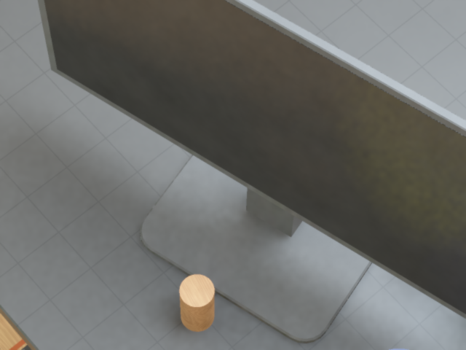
For the point at (173, 310) versus the point at (432, 134), the deeper object is the point at (173, 310).
For the point at (252, 66) versus the point at (389, 276), the deeper object is the point at (389, 276).
The Euclidean distance from the cylinder at (196, 302) to the monitor at (280, 146) measures 0.2 meters.
The Euclidean distance from the point at (336, 269) to the point at (432, 134) measures 0.4 meters.
